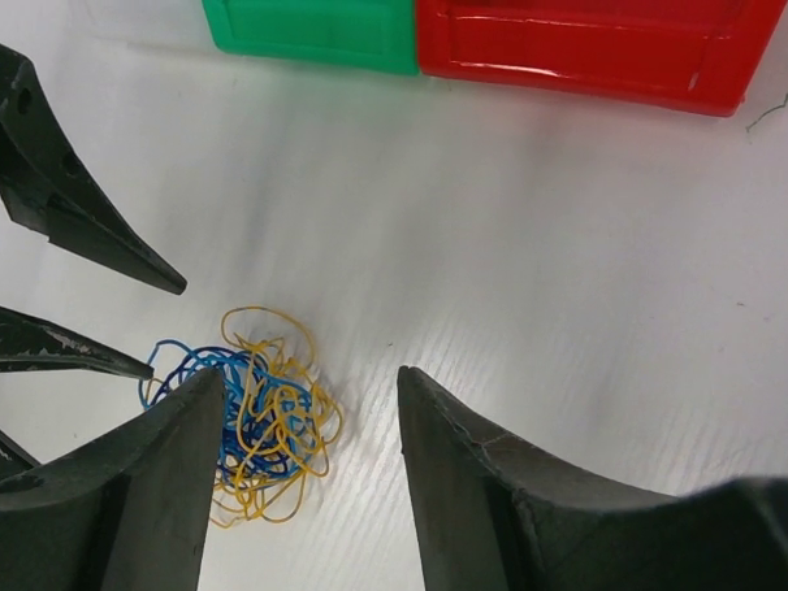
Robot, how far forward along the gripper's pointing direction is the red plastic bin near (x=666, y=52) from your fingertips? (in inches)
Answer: 4 inches
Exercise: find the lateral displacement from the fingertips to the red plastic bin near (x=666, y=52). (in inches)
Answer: 5 inches right
